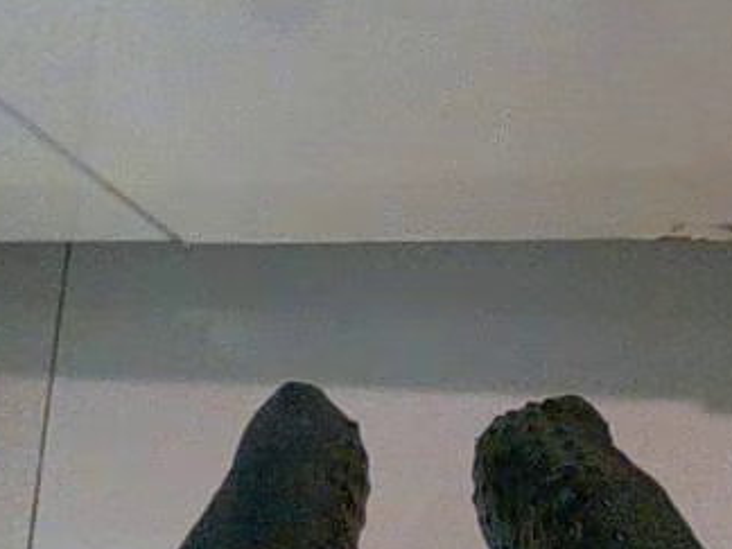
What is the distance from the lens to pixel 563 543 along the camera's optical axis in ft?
0.244

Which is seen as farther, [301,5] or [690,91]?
[690,91]

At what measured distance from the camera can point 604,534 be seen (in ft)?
0.229

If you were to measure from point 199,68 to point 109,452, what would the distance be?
1.388 ft

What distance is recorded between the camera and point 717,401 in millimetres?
599

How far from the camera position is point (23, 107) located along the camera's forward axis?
0.426 meters

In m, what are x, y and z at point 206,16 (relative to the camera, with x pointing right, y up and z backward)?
(-0.057, 0.091, -0.332)

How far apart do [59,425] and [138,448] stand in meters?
0.075

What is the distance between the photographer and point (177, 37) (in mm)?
350

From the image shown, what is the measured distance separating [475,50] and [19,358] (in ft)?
1.801

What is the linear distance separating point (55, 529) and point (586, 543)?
705 mm

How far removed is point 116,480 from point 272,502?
66.8cm

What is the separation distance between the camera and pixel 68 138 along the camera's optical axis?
1.524 feet

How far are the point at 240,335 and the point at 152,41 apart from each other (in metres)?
0.375

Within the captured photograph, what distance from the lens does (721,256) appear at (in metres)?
0.622

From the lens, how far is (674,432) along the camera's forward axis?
599 mm

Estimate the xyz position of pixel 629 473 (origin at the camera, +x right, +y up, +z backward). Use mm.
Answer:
(24, -18, -80)

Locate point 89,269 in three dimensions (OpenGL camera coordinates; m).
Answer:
(-0.230, 0.003, -0.755)

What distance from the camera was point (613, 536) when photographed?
2.73 inches
